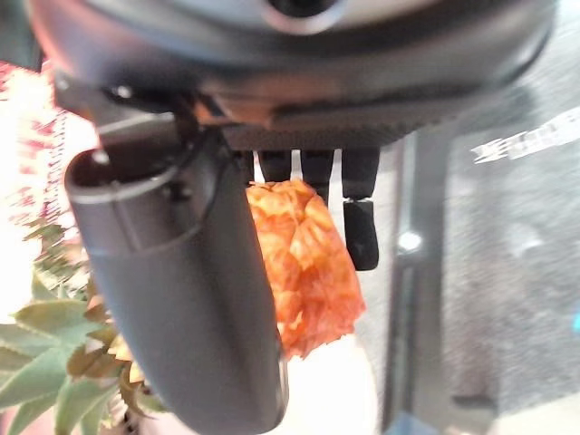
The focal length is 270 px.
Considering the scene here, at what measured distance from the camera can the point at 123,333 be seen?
6.1cm

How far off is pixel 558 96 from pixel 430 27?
0.899 ft

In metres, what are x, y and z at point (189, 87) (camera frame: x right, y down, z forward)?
(-0.016, -0.023, 0.045)

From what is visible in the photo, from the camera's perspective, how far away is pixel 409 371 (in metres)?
0.286

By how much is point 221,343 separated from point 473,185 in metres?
0.281

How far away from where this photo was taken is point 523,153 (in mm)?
231

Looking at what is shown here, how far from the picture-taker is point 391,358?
30.6 cm

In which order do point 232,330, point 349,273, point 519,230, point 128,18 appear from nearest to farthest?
point 128,18
point 232,330
point 349,273
point 519,230

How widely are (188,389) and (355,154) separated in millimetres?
106

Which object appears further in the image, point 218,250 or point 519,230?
point 519,230

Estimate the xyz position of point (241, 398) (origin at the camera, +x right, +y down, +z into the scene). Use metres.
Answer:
(-0.012, 0.044, 0.070)

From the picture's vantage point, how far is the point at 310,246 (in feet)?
0.347

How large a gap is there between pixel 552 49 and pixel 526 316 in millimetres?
221

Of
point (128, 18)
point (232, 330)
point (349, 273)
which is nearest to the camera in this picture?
point (128, 18)

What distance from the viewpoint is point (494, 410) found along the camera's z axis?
0.759ft

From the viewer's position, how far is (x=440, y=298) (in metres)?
0.270

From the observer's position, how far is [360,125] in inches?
2.47

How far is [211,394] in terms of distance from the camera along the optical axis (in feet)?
0.218

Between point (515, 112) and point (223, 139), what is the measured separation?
0.290m

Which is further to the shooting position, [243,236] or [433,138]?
[433,138]

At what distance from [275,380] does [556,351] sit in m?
0.248

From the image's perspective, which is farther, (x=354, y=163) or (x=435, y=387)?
(x=435, y=387)

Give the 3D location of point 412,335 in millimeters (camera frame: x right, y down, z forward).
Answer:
(130, 116, 287)
